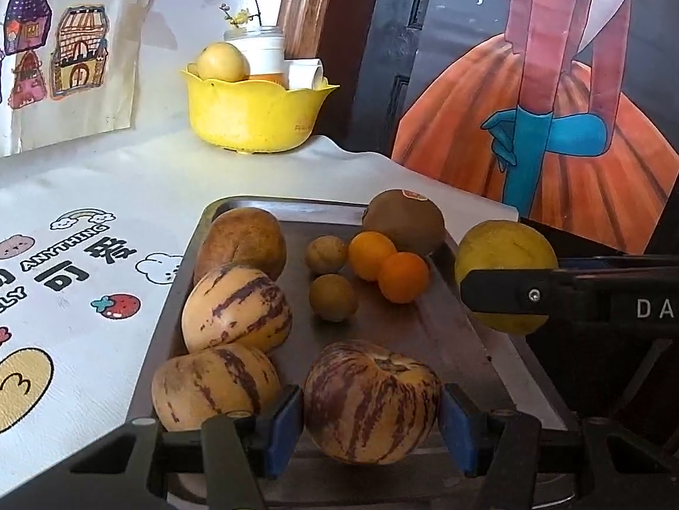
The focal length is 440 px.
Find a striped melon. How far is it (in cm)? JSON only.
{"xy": [371, 400], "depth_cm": 12.6}
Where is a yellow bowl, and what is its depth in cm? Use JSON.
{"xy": [247, 116], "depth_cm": 46.9}
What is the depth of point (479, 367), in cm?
24.1
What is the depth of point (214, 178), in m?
0.428
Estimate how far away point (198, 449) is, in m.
0.089
